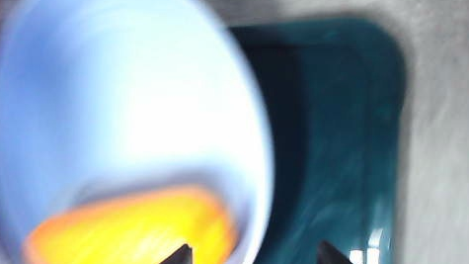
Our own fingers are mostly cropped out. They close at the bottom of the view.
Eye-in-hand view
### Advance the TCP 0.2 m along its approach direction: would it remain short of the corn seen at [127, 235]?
no

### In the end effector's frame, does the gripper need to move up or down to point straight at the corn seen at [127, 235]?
down

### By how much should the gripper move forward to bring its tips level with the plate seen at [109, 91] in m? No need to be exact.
0.15 m

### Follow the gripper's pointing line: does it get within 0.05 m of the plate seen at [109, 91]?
no

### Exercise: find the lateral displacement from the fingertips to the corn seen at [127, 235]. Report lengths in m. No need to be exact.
0.06 m left

